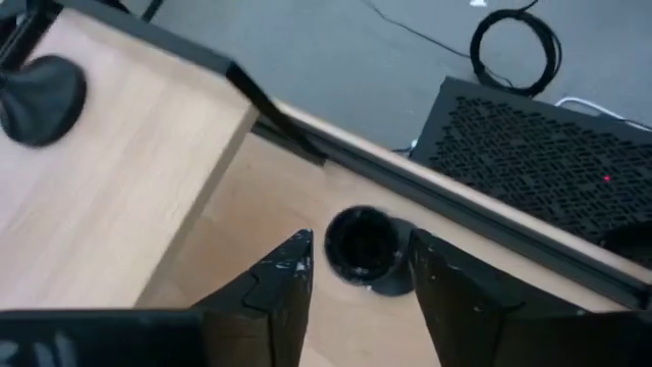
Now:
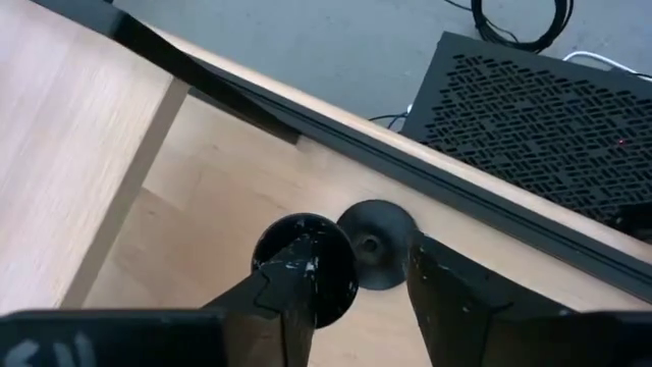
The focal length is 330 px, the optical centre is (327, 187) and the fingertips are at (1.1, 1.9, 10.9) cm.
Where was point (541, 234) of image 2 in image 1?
[541, 250]
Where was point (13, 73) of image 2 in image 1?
[117, 100]
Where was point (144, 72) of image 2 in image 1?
[227, 101]
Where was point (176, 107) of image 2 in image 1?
[246, 130]
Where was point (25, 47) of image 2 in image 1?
[131, 80]
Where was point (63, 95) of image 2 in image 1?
[160, 117]
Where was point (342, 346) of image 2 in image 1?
[357, 343]
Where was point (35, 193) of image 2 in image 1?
[132, 190]
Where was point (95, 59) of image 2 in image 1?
[187, 90]
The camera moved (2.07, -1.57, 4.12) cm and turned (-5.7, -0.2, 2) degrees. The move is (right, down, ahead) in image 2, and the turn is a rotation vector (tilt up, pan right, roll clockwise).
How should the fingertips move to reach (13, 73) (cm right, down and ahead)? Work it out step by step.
Same point in image 1: (117, 100)
Lens distortion: small
Without the rotation = (117, 100) rotated by (5.7, 0.2, -2) degrees = (109, 72)
Shift in x = 109 - 13 = 96 px
Pixels from centre = 109 - 327 = -218 px
Depth = (focal length * move right - pixels from centre * move ahead) / shift = (330 * 2.07 - (-218) * 4.12) / 96 = (683.1 - (-898.16)) / 96 = 1581.26 / 96 = 16.5 cm
Right of the camera = (x - centre x) * depth / focal length = (13 - 327) * 16.5 / 330 = -15.7 cm
Down from the camera = (y - centre y) * depth / focal length = (73 - 187) * 16.5 / 330 = -5.7 cm
From the fingertips = (right, down, depth) - fingertips = (-15.7, -5.7, 16.5) - (1.1, 1.9, 10.9) = (-16.8, -7.6, 5.6) cm
Between the fingers? no
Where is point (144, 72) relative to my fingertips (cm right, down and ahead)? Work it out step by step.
Same point in image 1: (227, 101)
Lens distortion: small
Without the rotation = (227, 101) rotated by (5.7, 0.2, -2) degrees = (222, 69)
Shift in x = 222 - 144 = 78 px
Pixels from centre = 222 - 327 = -105 px
Depth = (focal length * move right - pixels from centre * move ahead) / shift = (330 * 2.07 - (-105) * 4.12) / 78 = (683.1 - (-432.6)) / 78 = 1115.7 / 78 = 14.3 cm
Right of the camera = (x - centre x) * depth / focal length = (144 - 327) * 14.3 / 330 = -7.9 cm
Down from the camera = (y - centre y) * depth / focal length = (72 - 187) * 14.3 / 330 = -5.0 cm
From the fingertips = (right, down, depth) - fingertips = (-7.9, -5.0, 14.3) - (1.1, 1.9, 10.9) = (-9.0, -6.9, 3.4) cm
Between the fingers? no
